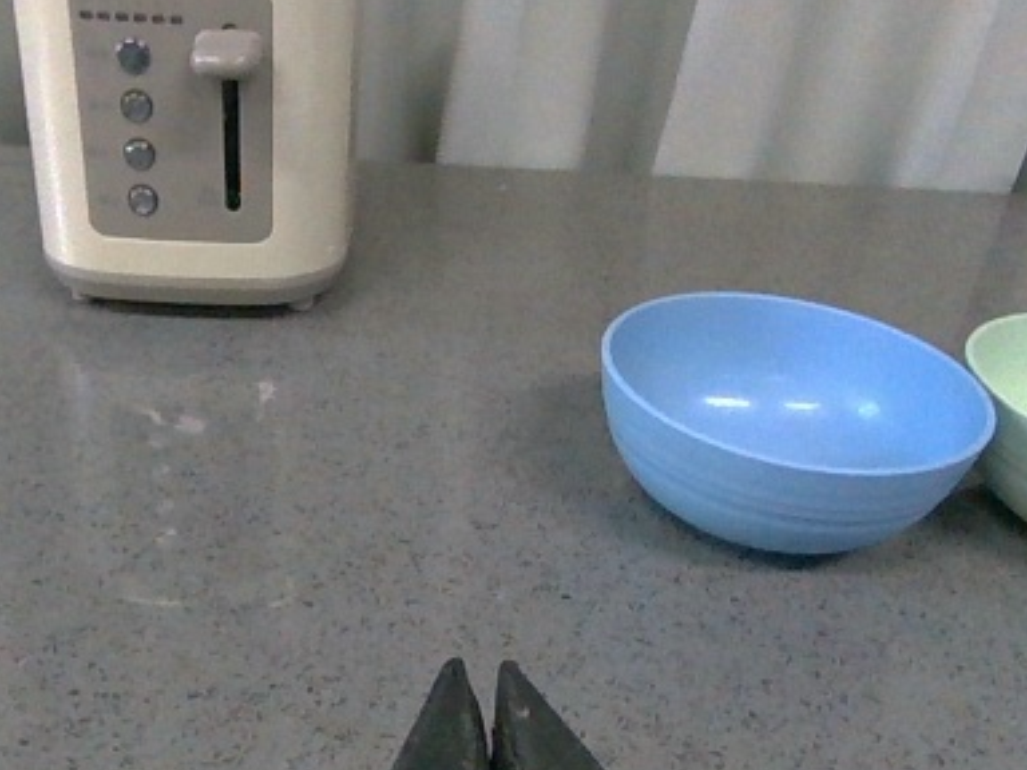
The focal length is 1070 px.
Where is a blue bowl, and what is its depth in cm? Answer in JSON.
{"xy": [790, 426], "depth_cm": 42.7}
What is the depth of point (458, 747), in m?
0.085
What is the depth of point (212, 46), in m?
0.429
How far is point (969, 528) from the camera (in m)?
0.399
